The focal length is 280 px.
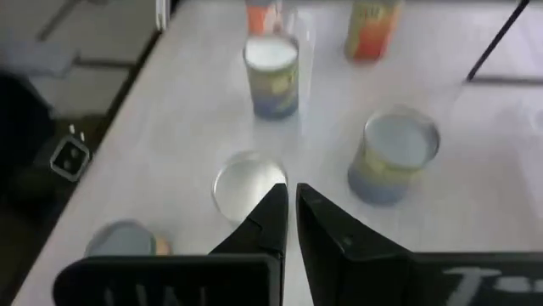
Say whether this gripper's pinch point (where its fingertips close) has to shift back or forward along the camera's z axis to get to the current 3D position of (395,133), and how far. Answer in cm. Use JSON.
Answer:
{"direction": "forward", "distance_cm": 15.2}

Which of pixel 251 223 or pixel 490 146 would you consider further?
pixel 490 146

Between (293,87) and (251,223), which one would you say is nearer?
(251,223)

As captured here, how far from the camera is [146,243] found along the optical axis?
0.265 m

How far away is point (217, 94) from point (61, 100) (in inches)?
10.62

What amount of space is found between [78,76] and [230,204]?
439mm

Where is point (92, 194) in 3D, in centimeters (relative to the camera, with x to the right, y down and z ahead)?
(-23.7, 5.4, 36.2)

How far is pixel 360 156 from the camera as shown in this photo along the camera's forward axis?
29.2cm

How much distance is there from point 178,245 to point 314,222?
11.16 inches

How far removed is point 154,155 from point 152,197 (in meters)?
0.063

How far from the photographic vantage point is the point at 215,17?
54.0 cm

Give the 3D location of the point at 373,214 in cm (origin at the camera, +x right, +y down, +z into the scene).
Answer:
(11.8, 7.0, 31.6)

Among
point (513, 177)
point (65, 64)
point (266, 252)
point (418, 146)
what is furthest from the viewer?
point (65, 64)

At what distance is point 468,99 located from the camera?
0.386m

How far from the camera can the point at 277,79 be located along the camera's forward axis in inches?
12.82

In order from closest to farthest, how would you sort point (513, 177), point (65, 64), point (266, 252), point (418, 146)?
point (266, 252) < point (418, 146) < point (513, 177) < point (65, 64)

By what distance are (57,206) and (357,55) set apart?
480 millimetres

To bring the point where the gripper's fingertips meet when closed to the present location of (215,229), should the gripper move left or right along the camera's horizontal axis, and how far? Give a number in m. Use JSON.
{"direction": "left", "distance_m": 0.075}

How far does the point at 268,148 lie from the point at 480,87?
1.049 ft

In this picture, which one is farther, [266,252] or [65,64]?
[65,64]

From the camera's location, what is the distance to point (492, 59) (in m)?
0.419

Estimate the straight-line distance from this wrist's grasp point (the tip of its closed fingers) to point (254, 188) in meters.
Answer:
0.136

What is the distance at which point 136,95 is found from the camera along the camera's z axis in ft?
1.468

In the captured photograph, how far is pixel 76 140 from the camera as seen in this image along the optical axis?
36.6 cm

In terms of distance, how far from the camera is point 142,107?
0.433m

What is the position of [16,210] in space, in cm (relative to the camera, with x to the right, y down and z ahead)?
(-32.1, 7.2, 34.4)

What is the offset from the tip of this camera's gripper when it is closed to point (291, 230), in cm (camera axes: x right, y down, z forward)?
(1.3, 7.0, 20.6)
